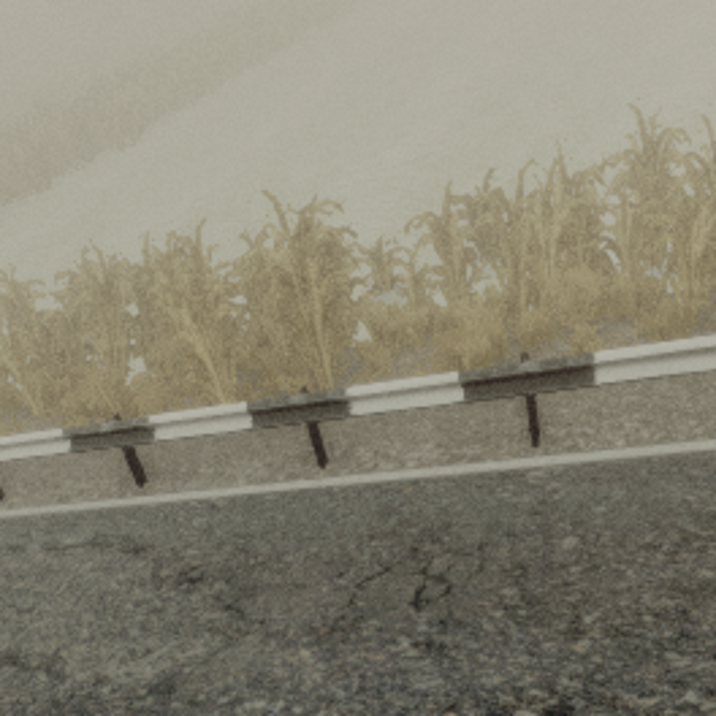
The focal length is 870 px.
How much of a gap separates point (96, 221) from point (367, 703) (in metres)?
21.2

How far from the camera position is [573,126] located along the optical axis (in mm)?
19463

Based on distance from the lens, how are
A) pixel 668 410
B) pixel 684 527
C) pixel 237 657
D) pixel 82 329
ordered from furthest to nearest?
pixel 82 329 > pixel 668 410 > pixel 684 527 > pixel 237 657

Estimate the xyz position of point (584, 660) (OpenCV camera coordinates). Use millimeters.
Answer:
(1400, 1903, 5531)

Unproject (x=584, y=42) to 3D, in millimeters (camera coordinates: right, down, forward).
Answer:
(5228, -7428, 24883)

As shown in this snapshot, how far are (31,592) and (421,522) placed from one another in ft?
11.9

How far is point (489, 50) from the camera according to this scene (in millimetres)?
27559

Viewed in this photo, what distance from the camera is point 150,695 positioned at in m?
5.92

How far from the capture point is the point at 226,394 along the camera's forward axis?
32.7ft

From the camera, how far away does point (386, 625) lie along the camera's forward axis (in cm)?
616

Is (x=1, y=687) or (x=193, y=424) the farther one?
(x=193, y=424)

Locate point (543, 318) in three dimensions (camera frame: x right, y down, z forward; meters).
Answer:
(1.86, -0.32, 9.92)

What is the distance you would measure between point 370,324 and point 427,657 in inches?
225

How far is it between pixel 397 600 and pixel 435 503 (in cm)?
129

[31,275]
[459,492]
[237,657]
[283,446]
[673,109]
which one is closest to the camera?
[237,657]

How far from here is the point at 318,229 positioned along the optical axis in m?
10.8

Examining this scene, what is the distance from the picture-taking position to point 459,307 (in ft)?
35.6

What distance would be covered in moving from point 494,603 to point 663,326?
4187 millimetres

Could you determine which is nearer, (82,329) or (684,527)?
(684,527)

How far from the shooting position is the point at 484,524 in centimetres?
706

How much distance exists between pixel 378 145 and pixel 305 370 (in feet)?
42.6

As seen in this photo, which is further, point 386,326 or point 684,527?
point 386,326

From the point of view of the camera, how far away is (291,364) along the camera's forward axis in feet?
35.9
